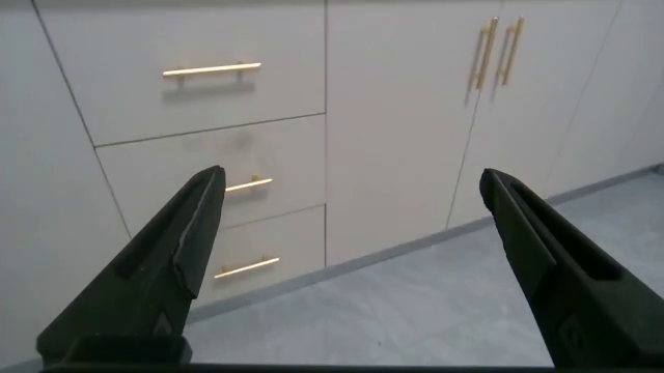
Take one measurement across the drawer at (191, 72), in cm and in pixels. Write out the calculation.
Physical span ~ 41.1 cm
Endpoints: (65, 72), (323, 72)
Span in the image = 323 - 65 = 258 px
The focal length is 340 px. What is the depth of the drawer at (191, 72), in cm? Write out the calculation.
Distance = focal length * physical span / span in the image = 340 * 41.1 / 258 = 54.2 cm
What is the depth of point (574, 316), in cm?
7.6
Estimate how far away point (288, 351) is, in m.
0.798
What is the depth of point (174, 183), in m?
0.651
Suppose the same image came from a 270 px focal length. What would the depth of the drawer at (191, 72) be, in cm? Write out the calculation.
Distance = focal length * physical span / span in the image = 270 * 41.1 / 258 = 43.0 cm
